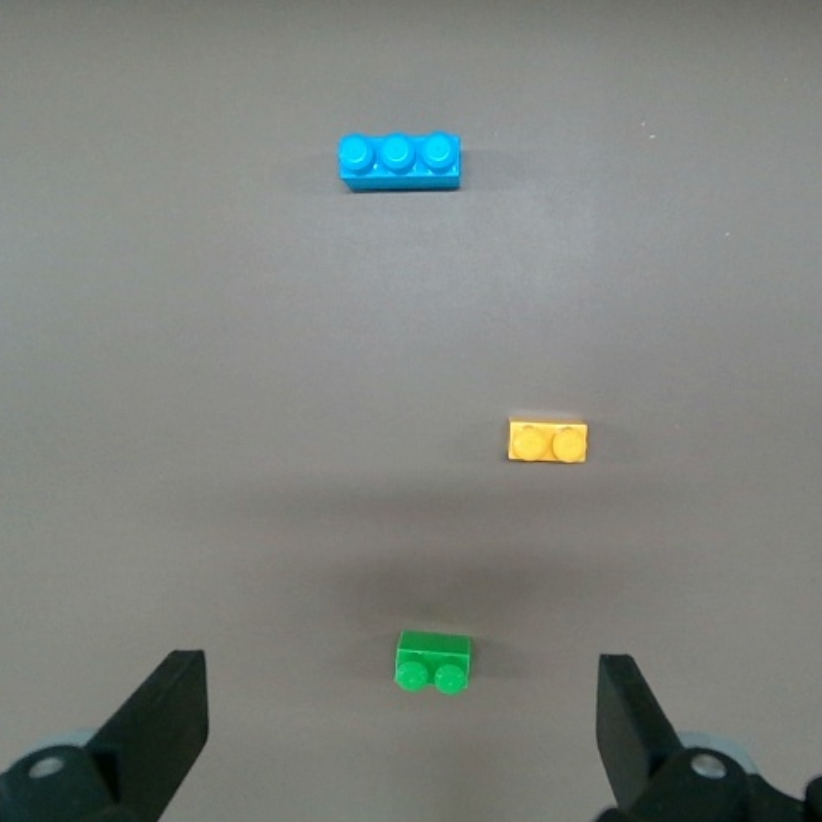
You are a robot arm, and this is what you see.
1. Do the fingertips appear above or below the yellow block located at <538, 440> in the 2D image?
The fingertips appear below the yellow block located at <538, 440> in the 2D image.
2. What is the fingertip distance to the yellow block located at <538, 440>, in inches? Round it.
It's 15 inches.
